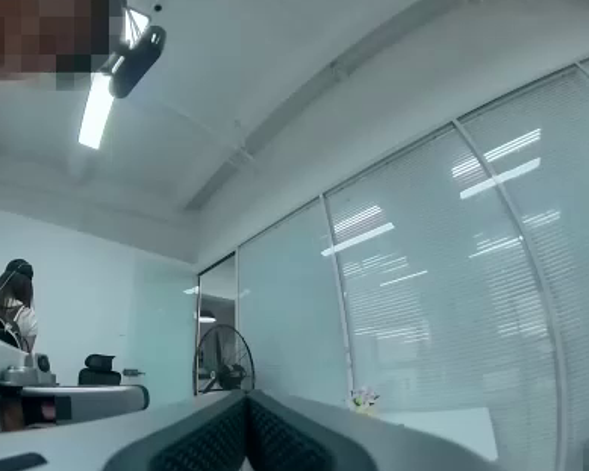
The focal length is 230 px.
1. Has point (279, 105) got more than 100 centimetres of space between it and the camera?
yes
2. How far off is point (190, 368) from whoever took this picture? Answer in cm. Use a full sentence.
Point (190, 368) lies at roughly 210.0 centimetres from the camera.
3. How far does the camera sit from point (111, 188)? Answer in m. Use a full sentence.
Point (111, 188) lies at roughly 2.382 metres from the camera.
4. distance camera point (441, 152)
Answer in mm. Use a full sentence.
Along the camera's viewing axis, point (441, 152) is 1343 millimetres out.
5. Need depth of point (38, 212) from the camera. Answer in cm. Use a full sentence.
Measured from the camera, point (38, 212) is 156.6 centimetres away.
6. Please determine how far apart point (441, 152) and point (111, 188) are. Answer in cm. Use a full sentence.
The distance separating point (441, 152) and point (111, 188) is roughly 335.9 centimetres.
